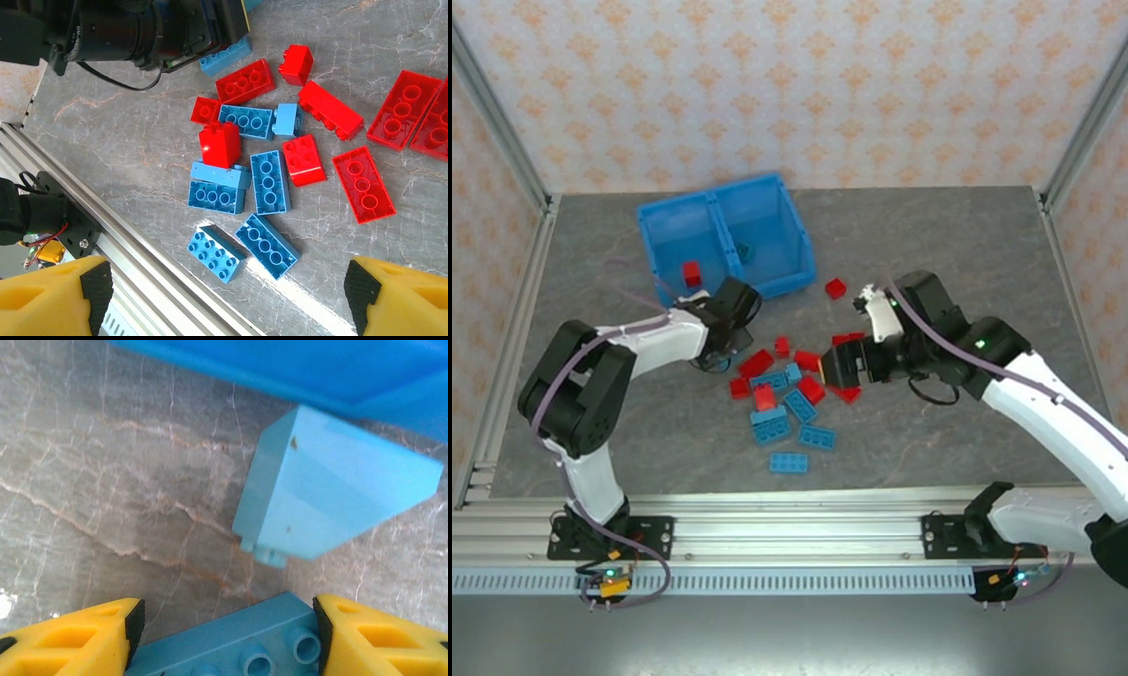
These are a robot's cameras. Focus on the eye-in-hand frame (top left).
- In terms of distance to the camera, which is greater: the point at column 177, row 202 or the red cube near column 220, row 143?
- the point at column 177, row 202
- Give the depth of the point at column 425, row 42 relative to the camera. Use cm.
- about 25.1 centimeters
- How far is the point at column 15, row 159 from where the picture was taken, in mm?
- about 571 millimeters
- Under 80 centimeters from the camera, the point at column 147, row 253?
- yes
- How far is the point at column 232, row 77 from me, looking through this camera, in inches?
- about 12.5 inches
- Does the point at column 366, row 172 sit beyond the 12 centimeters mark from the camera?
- yes
